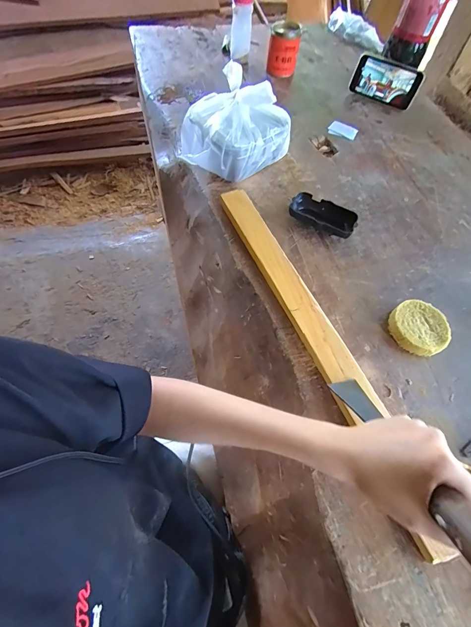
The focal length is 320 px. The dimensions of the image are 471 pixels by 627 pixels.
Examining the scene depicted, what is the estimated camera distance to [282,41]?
667 millimetres

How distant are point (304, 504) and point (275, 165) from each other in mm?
548

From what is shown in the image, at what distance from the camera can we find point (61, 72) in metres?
1.479

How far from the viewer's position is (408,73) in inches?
25.37

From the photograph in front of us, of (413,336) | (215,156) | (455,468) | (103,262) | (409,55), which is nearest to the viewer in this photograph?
(455,468)

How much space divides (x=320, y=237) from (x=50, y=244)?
127.3 centimetres

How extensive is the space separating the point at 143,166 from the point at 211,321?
1313 mm

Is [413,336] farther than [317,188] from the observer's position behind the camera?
No

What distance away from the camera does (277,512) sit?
0.382 metres

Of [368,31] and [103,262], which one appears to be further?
[103,262]

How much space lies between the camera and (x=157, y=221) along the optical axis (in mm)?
1474

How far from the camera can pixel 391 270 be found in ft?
1.627

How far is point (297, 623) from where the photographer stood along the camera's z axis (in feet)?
1.154

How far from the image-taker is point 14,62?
1449 millimetres

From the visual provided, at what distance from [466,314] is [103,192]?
5.224 ft

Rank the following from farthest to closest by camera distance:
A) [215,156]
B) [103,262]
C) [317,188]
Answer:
[103,262] > [317,188] > [215,156]

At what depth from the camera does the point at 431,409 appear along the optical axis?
39.4cm

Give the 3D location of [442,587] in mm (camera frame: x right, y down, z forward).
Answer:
(204, 269, 311)

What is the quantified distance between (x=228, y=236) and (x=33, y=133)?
5.196 ft

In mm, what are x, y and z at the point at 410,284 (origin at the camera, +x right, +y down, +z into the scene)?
(268, -44, 486)

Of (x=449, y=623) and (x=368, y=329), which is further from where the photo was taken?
(x=368, y=329)

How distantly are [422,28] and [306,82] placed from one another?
229 millimetres

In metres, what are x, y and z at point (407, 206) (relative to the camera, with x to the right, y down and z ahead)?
(0.304, -0.189, 0.561)
